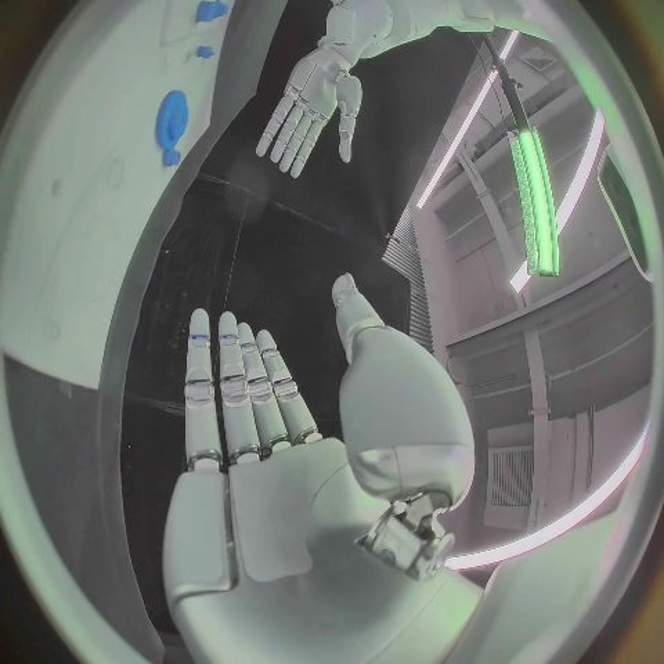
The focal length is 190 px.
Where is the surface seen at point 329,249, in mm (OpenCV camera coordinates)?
(25, -348, 956)

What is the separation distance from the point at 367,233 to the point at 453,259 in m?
1.953

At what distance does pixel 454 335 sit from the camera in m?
1.971

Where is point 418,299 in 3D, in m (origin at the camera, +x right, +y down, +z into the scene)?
(0.880, -0.242, 1.626)

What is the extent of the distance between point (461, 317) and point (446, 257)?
0.759 metres

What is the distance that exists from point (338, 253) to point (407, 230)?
1252mm

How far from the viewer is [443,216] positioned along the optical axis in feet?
7.735

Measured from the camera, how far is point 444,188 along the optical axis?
7.311 ft

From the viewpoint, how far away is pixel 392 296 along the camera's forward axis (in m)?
1.161

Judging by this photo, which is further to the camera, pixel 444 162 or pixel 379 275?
pixel 444 162

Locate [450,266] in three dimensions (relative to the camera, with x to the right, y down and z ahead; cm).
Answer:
(177.4, -74.1, 224.1)

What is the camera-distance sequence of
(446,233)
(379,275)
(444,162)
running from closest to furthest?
(379,275), (444,162), (446,233)

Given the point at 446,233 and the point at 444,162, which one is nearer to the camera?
the point at 444,162

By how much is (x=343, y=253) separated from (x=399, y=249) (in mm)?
875

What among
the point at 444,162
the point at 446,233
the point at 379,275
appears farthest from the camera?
the point at 446,233

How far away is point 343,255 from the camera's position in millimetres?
999

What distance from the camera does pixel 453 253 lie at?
2.227 metres

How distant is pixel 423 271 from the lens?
5.898 feet

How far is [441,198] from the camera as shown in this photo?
91.07 inches

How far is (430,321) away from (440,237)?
137.5 cm

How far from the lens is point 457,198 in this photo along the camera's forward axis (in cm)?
205.4

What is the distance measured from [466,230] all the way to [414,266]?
1271 millimetres
